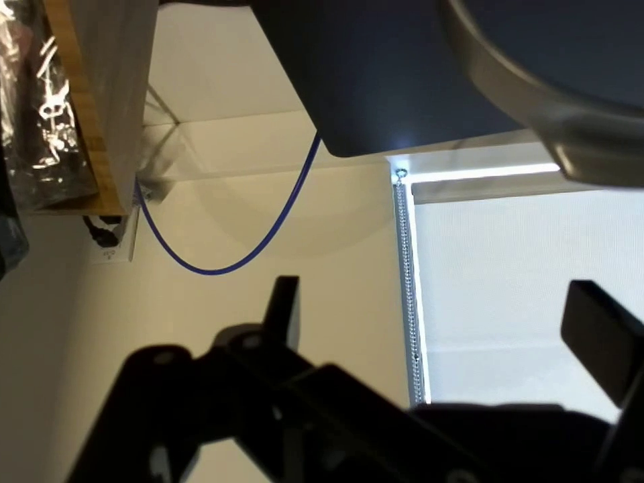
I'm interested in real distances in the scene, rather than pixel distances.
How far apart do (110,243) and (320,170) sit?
1.154ft

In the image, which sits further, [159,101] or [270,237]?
[159,101]

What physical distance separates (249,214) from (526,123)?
666 mm

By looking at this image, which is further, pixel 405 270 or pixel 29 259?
pixel 29 259

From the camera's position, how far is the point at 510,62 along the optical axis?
121mm

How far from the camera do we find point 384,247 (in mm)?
742

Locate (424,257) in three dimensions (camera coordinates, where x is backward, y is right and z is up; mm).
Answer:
(-805, 169, -26)

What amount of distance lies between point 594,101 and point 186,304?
0.701 metres

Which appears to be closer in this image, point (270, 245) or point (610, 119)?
point (610, 119)

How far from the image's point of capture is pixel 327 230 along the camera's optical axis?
0.763 m

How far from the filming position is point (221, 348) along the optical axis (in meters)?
0.116

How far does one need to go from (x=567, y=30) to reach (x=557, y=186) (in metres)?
0.629

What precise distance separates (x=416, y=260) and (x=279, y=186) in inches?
9.87

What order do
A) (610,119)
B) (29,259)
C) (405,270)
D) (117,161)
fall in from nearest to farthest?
(610,119) < (117,161) < (405,270) < (29,259)

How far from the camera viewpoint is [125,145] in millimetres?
241

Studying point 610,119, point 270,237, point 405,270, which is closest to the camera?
point 610,119

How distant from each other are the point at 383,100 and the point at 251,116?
588mm

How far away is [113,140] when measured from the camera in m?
0.226

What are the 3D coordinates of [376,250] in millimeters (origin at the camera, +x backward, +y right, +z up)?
(-742, 82, -14)

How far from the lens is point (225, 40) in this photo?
677 millimetres

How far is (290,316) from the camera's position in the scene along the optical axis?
0.131m

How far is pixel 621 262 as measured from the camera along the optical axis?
75.3 cm

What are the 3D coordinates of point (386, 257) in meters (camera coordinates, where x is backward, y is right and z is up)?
(-0.737, 0.098, -0.024)
